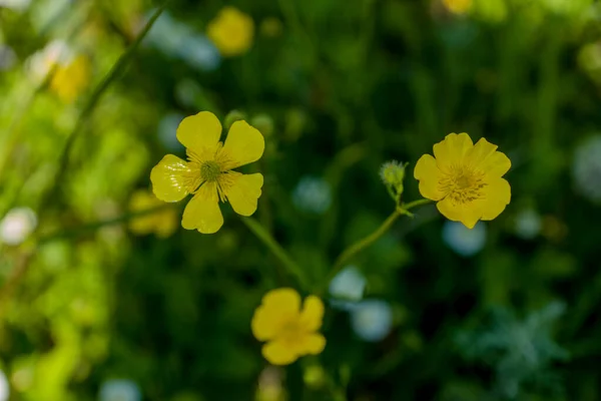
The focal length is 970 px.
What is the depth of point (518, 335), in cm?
29.9
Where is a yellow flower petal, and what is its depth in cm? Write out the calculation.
Position in the image: (203, 211)
Edges: (198, 230), (210, 182)
Span in pixels = √((210 - 198)² + (230 - 182)²) = 49 px
Actual span ≈ 1.0 cm
Distance from the camera = focal length · actual span / span in pixels = 970 · 1.0 / 49 = 19.8 cm
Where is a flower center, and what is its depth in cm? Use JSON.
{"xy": [463, 184], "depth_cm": 20.0}
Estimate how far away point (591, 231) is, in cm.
34.8
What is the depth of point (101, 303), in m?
0.338
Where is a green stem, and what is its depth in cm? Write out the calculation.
Position in the image: (99, 225)
Edges: (37, 242), (171, 206)
Span in pixels = √((171 - 37)² + (242 - 206)²) = 139 px
Actual span ≈ 3.7 cm
Distance from the camera = focal length · actual span / span in pixels = 970 · 3.7 / 139 = 25.8 cm
